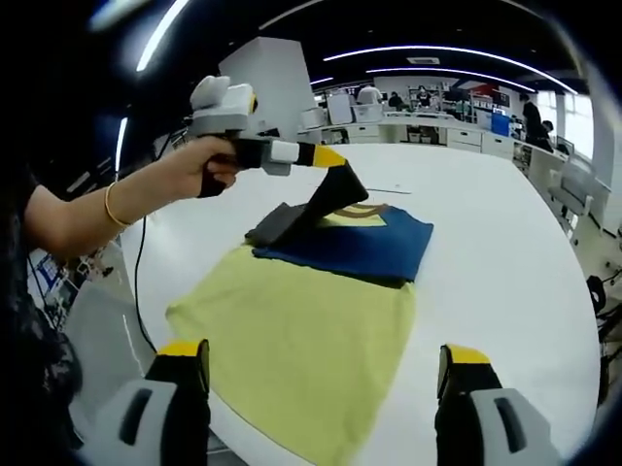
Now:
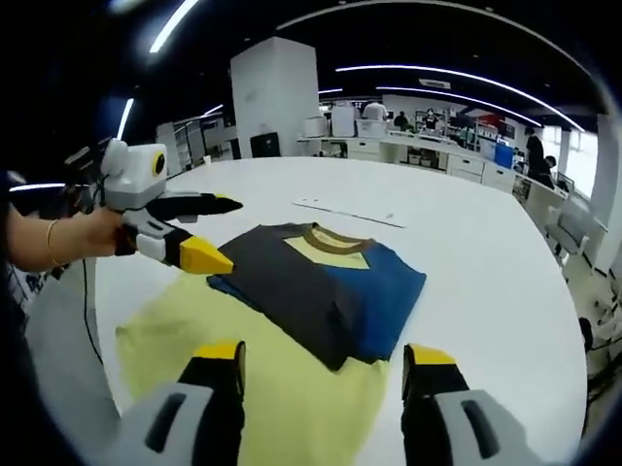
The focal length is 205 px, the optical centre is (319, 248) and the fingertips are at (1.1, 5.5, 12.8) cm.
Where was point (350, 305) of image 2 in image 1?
[376, 250]
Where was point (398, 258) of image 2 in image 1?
[409, 215]
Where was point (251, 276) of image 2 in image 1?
[291, 242]
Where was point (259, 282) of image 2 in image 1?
[299, 246]
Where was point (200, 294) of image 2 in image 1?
[247, 265]
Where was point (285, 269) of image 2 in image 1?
[320, 232]
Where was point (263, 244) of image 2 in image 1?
[295, 217]
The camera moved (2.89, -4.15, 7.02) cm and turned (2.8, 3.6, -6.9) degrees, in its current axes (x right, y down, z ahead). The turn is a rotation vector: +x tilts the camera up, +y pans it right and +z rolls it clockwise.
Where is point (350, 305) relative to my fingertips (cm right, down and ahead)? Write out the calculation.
In image 1: (376, 250)
Lens distortion: small
Corrected for the turn = (376, 250) rotated by (-2.8, -3.6, 6.9) degrees = (361, 266)
Disparity in y = 266 - 305 = -39 px
Pixels from centre = 266 - 248 = 18 px
Depth = (focal length * move down - pixels from centre * move ahead) / disparity = (205 * (-4.15) - 18 * 7.02) / (-39) = (-850.75 - 126.36) / (-39) = -977.11 / (-39) = 25.1 cm
Right of the camera ~ 3.8 cm
Down from the camera ~ 7.2 cm
From the fingertips = (right, down, depth) - fingertips = (3.8, 7.2, 25.1) - (1.1, 5.5, 12.8) = (2.7, 1.7, 12.3) cm
Between the fingers? no
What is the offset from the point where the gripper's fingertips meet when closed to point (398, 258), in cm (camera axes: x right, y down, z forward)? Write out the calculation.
In image 1: (409, 215)
Lens distortion: too large to triangulate
Estimated depth ~ 31.1 cm
Right of the camera ~ 12.7 cm
Down from the camera ~ 1.6 cm
From the fingertips = (right, down, depth) - fingertips = (12.7, 1.6, 31.1) - (1.1, 5.5, 12.8) = (11.6, -3.9, 18.3) cm
Between the fingers? no
